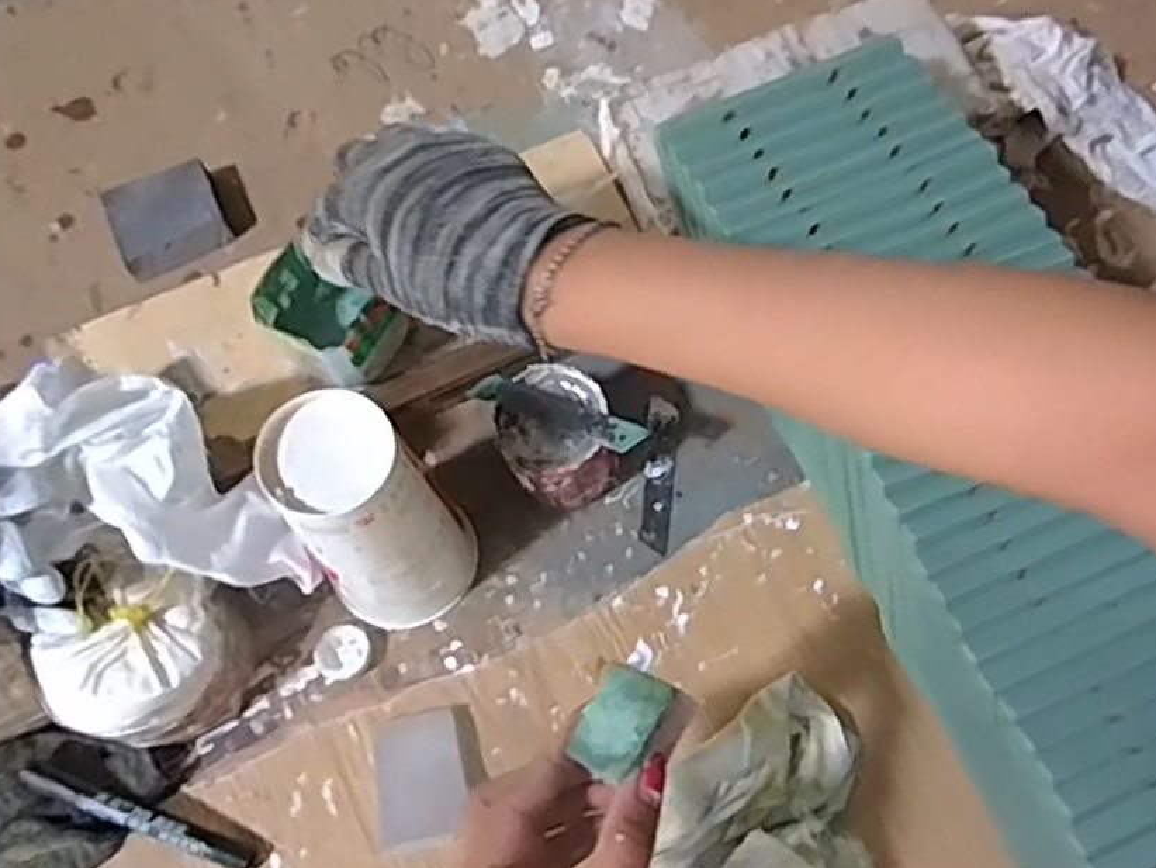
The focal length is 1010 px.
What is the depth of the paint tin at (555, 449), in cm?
58.6
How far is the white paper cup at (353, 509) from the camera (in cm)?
52.7
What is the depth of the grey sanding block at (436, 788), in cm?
53.8
